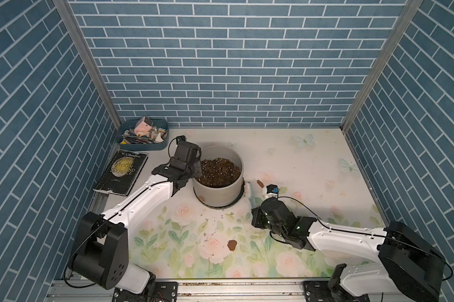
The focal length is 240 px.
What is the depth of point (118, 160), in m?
1.074
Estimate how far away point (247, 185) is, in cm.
93.6
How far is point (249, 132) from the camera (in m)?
1.219
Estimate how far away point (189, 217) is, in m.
0.925
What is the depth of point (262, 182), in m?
1.028
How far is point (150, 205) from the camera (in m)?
0.529
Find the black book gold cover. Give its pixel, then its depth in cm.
(119, 178), 101.2 cm
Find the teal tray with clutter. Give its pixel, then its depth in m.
(143, 134), 1.133 m
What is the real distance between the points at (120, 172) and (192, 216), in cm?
38.4
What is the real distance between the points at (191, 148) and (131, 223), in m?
0.272
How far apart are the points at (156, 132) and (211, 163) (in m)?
0.383
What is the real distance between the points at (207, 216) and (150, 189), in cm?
42.6
